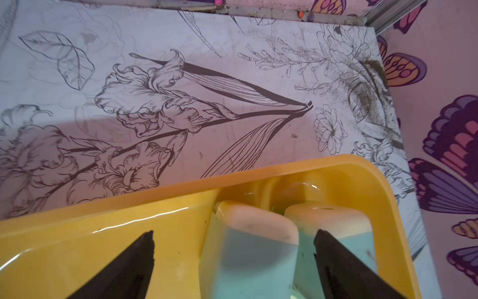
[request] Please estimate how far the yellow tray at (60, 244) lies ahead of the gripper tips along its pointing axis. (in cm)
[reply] 2.8 centimetres
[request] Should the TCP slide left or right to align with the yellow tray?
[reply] Left
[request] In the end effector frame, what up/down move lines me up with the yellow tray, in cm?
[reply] Down 4.4 centimetres
